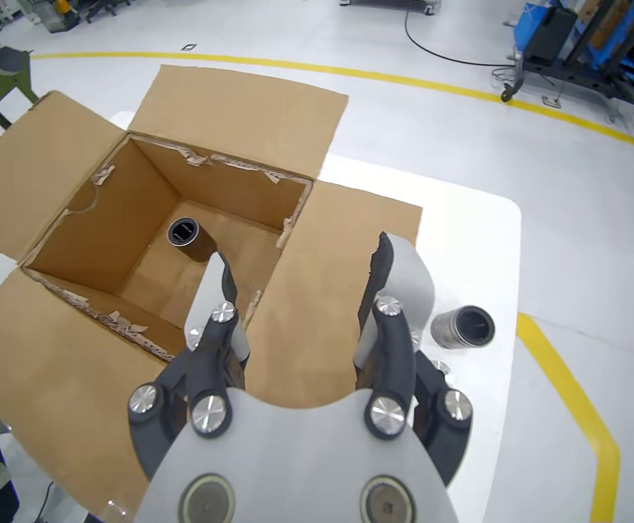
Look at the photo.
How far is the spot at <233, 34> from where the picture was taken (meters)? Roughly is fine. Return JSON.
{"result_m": 2.1}
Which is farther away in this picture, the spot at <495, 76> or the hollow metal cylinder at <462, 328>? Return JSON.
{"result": "spot at <495, 76>"}
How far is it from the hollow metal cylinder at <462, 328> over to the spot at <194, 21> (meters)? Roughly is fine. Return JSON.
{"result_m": 3.5}
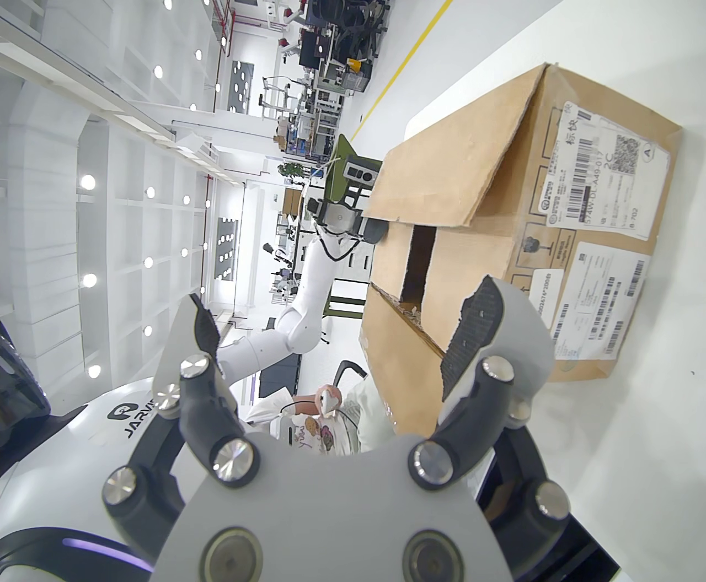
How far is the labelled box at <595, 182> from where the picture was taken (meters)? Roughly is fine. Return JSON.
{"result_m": 0.2}
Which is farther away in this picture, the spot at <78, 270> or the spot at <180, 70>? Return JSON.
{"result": "spot at <180, 70>"}
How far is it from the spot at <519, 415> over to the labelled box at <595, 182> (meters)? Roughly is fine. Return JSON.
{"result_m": 0.2}
